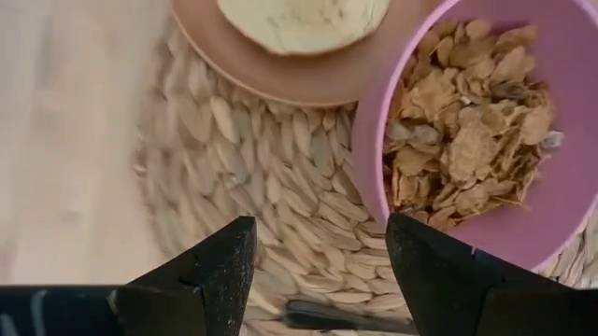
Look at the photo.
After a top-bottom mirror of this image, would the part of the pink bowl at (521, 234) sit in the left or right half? right
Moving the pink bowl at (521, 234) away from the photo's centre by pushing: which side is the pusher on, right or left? left
